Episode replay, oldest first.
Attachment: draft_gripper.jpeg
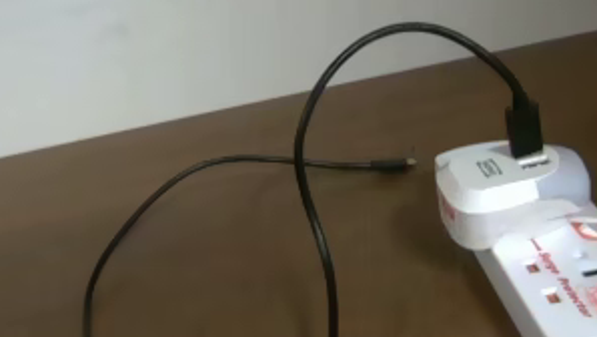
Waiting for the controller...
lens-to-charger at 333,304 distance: 0.370 m.
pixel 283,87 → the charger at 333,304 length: 0.303 m.
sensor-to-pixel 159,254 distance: 0.436 m.
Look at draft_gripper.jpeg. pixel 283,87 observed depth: 0.628 m.
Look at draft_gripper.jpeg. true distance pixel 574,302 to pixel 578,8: 0.404 m.
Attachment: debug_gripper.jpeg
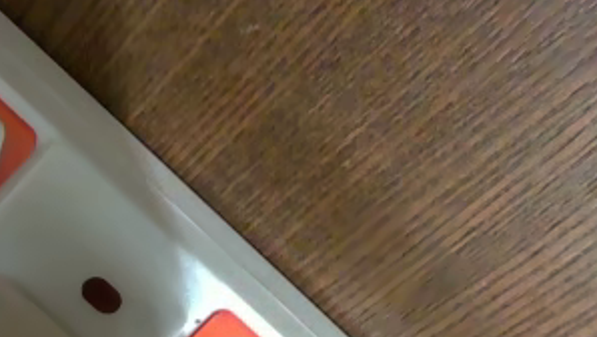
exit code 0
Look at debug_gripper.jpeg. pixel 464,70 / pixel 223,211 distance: 0.049 m.
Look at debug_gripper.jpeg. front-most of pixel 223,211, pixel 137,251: Pixel 137,251.
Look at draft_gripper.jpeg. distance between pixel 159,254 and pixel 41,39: 0.263 m.
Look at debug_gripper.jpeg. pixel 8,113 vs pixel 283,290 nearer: Pixel 8,113.
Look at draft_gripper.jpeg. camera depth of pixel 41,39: 0.572 m.
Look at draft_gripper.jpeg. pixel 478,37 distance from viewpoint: 0.633 m.
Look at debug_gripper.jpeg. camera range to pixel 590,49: 0.109 m.
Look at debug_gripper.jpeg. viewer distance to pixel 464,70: 0.112 m.
